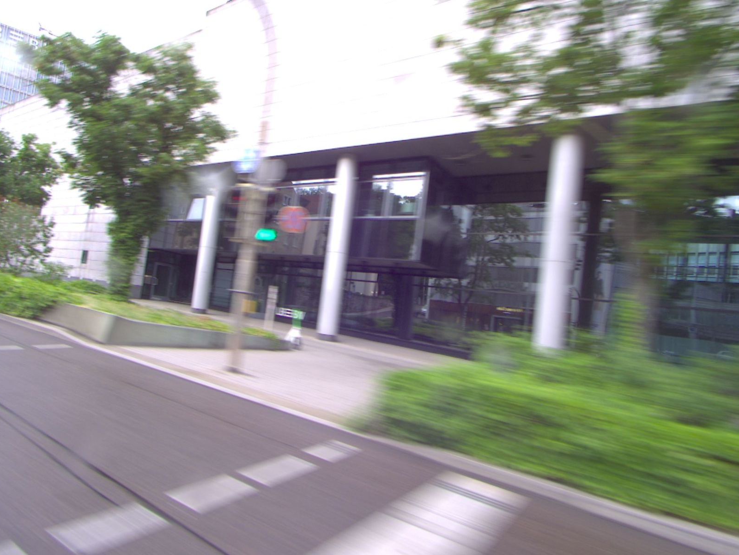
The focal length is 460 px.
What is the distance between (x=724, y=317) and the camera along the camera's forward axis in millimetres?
12944

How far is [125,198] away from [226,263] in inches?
434

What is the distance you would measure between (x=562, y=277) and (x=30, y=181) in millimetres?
23342

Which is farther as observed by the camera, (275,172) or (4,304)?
(4,304)

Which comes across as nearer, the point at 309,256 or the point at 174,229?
the point at 309,256

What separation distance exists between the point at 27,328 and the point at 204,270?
11.9 metres

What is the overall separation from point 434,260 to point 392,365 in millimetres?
5512

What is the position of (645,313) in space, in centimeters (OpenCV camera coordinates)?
(414, 53, 702)

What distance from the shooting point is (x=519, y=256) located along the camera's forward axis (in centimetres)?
1621

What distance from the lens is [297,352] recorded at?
39.3 ft

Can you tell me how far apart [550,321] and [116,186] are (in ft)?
41.5

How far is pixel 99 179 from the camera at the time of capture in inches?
552

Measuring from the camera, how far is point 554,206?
12.6 m

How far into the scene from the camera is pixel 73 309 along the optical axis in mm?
8557

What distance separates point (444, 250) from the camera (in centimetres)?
1746

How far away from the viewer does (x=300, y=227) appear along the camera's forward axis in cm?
760

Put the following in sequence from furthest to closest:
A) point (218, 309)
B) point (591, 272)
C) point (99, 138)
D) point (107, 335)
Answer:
point (218, 309)
point (591, 272)
point (99, 138)
point (107, 335)

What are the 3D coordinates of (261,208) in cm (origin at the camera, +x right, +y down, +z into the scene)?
(-172, -105, 723)

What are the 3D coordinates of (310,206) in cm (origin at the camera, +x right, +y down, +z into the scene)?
(-289, -333, 2213)

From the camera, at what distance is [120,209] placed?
1329 centimetres

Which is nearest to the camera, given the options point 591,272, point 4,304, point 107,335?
point 107,335

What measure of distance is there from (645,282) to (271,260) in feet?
58.7

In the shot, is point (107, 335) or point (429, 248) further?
point (429, 248)
